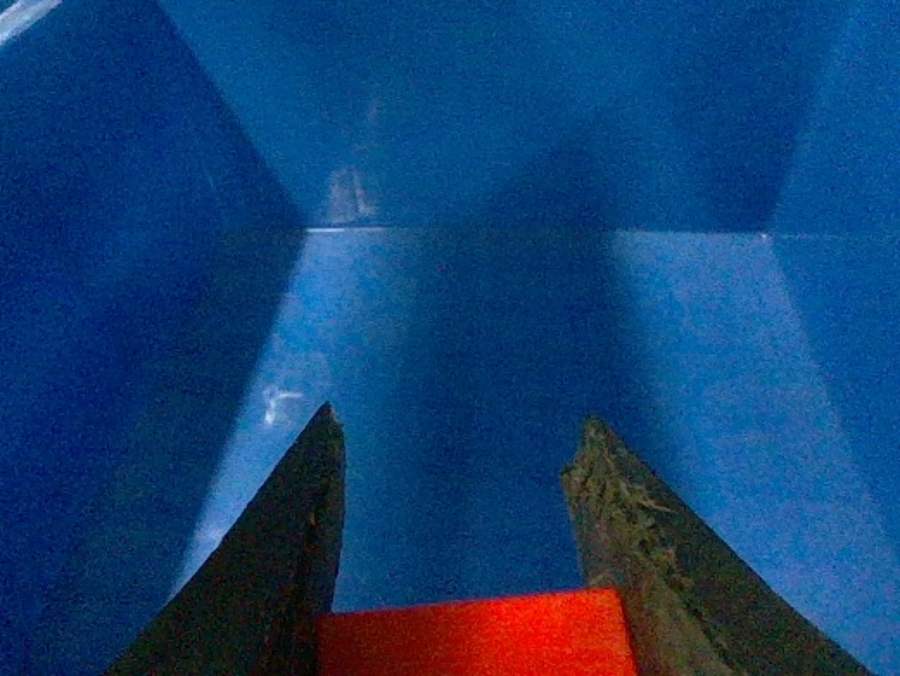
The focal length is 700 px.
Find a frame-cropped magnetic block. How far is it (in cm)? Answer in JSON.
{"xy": [479, 633], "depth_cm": 7.1}
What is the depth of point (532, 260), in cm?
38.4
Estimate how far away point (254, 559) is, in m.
0.071
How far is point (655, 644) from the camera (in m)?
0.072
